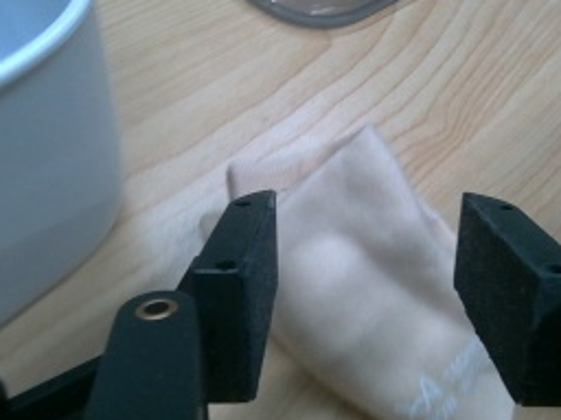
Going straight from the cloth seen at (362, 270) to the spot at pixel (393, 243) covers 8 millimeters.
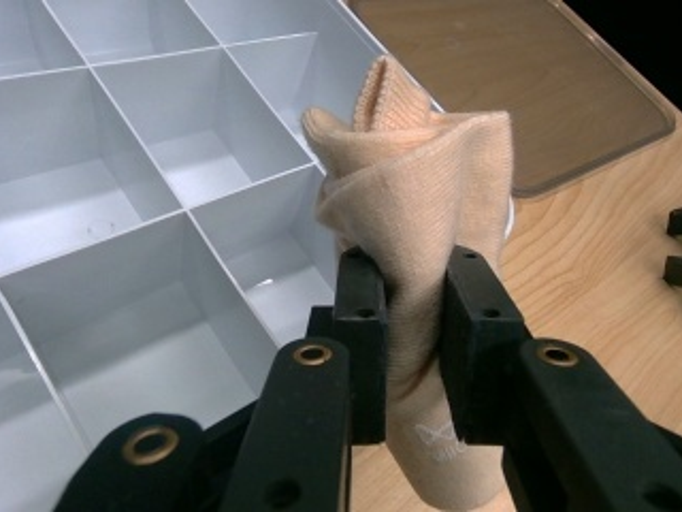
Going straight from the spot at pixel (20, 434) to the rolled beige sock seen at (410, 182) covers 170 millimeters.
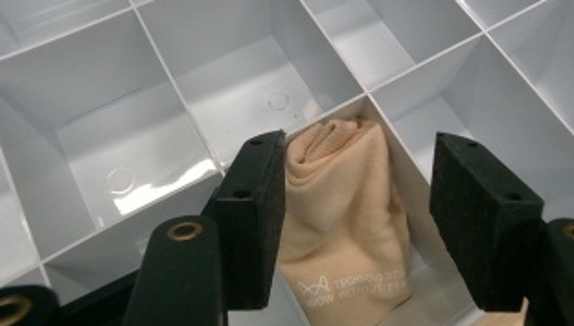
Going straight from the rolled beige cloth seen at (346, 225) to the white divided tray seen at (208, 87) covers 107 millimeters.
